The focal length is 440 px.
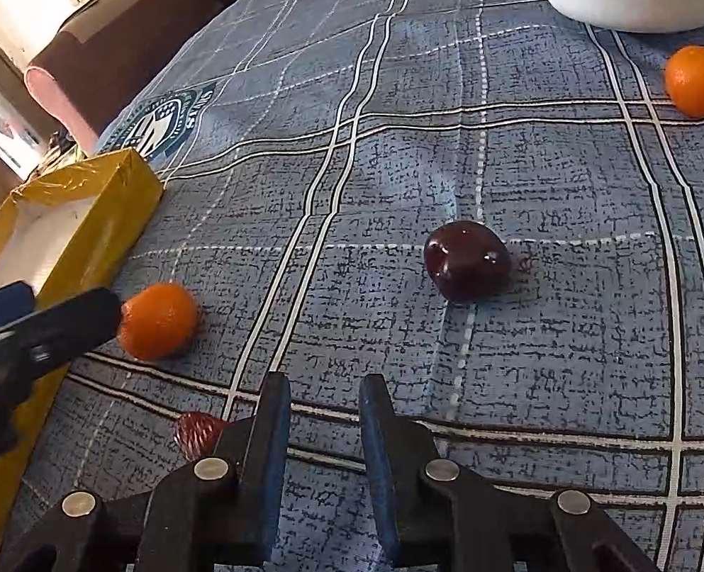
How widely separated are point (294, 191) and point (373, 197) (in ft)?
0.144

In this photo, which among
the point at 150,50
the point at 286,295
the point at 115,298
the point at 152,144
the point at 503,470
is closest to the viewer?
the point at 503,470

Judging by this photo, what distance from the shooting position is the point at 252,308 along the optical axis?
17.9 cm

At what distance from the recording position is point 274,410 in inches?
3.91

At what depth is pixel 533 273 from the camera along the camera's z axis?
0.137 meters

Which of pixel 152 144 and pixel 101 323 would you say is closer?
pixel 101 323

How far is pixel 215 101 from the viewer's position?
1.087 feet

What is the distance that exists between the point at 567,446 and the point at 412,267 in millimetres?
85

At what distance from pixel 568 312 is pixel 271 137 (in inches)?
8.03

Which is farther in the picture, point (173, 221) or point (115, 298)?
point (173, 221)

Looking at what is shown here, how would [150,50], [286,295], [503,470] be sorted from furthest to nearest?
1. [150,50]
2. [286,295]
3. [503,470]

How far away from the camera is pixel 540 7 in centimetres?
22.6

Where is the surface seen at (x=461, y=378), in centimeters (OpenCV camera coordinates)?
(3.4, 2.8, 12.9)

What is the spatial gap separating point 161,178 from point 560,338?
0.285 meters

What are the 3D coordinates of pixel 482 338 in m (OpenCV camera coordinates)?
(0.041, 0.017, 0.133)

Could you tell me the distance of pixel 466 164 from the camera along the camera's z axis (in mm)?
175

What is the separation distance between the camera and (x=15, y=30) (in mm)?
1949

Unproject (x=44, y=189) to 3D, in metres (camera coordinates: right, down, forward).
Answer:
(-0.286, -0.089, 0.326)

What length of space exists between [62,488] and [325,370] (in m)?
0.147

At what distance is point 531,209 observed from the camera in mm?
151

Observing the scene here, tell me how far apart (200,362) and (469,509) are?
13.7 centimetres

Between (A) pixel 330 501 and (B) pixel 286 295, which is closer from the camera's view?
(A) pixel 330 501

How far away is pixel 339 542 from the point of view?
0.112 metres
